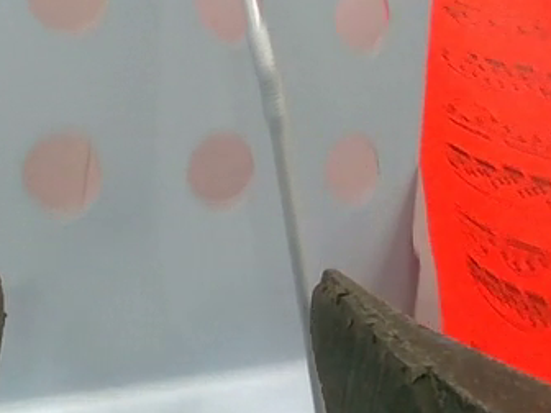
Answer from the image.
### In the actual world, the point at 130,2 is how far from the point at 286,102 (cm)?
5.2

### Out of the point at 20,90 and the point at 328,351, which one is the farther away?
point at 20,90

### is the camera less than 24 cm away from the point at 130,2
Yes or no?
yes

